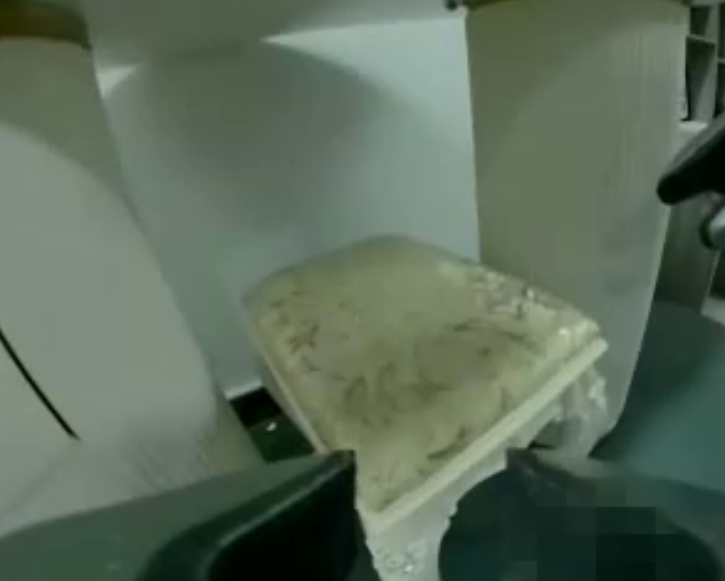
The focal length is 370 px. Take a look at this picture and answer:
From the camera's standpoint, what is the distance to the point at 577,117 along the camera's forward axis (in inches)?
12.64

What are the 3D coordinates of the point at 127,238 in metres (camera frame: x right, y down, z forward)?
(-0.195, -0.040, 0.293)

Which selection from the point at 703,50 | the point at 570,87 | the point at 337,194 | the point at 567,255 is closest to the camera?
the point at 570,87

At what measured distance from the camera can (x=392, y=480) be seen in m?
0.22

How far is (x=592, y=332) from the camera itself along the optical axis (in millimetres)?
280

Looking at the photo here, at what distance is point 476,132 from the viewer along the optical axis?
437 millimetres

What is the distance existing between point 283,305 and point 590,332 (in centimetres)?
31.1

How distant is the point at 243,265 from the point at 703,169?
2.290ft

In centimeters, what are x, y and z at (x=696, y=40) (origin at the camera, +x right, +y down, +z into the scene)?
(117.0, -92.3, 84.7)

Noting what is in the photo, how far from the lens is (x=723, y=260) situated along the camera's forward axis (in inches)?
44.96

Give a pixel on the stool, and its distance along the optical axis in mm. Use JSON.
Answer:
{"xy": [411, 344], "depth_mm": 304}

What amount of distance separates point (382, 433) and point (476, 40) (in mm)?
427

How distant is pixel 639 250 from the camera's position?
387 mm

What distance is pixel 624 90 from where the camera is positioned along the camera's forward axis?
290mm

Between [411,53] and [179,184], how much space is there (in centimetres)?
49.5

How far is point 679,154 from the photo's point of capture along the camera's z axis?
20.2 centimetres

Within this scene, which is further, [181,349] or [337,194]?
[337,194]

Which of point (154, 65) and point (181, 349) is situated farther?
point (154, 65)
